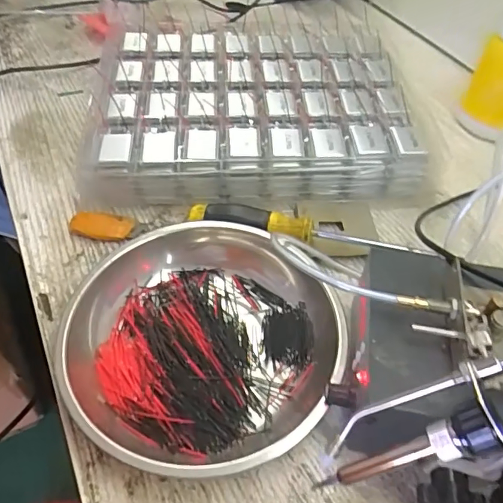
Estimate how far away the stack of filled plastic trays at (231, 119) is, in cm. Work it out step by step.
Edge pixels: (79, 154), (427, 154)
True span ≈ 36.9 cm
Apparent span = 427 - 79 = 348 px
Focal length ≈ 470 px
Distance = focal length * true span / apparent span = 470 * 36.9 / 348 = 49.8 cm
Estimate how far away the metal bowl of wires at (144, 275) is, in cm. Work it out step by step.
Edge pixels: (55, 346), (348, 346)
True span ≈ 20.2 cm
Apparent span = 348 - 55 = 293 px
Distance = focal length * true span / apparent span = 470 * 20.2 / 293 = 32.4 cm
